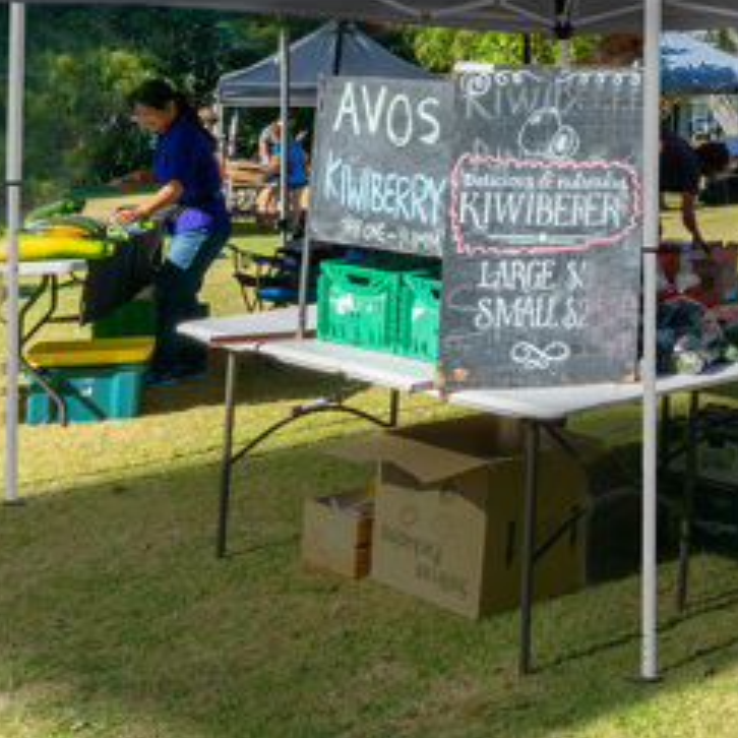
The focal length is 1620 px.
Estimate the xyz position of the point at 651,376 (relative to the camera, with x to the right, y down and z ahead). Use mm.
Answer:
(823, 18, 4787)

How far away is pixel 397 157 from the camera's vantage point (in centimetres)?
537

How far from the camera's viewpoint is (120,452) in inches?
305

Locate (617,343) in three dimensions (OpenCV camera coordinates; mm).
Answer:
(765, -84, 5036)

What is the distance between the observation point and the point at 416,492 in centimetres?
549

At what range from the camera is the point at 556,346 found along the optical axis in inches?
197

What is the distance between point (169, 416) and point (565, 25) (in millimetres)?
2934

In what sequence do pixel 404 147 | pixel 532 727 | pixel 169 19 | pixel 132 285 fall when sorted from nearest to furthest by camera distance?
pixel 532 727
pixel 404 147
pixel 132 285
pixel 169 19

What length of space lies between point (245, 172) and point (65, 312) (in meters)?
11.1

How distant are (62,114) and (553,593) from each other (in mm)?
19385

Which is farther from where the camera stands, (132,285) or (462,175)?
(132,285)

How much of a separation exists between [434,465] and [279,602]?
2.29 feet

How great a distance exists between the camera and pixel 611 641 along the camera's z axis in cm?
517

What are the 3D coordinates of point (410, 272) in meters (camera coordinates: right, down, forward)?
(0.14, -0.32, 5.41)

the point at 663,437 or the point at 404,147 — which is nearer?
the point at 404,147

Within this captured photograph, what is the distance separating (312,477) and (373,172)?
6.85ft

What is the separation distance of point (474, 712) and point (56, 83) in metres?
21.9

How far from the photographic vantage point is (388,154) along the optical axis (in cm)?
539

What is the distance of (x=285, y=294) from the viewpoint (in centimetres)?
1080

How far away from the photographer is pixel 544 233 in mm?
4969

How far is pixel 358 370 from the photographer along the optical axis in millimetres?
5191

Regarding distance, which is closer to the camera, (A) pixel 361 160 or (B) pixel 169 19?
(A) pixel 361 160

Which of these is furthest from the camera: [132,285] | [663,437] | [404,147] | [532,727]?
[132,285]
